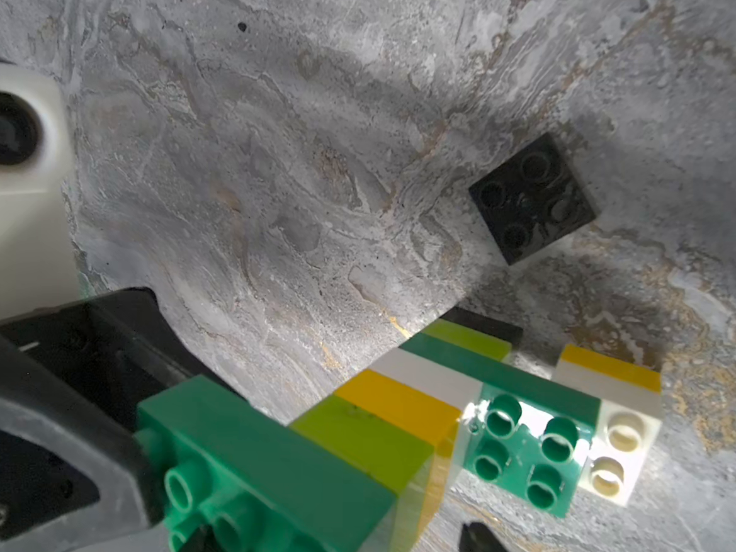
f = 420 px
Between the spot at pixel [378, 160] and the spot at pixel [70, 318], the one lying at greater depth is the spot at pixel [378, 160].
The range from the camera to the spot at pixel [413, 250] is 20.0 cm.
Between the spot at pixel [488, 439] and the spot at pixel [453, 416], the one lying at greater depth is the spot at pixel [488, 439].
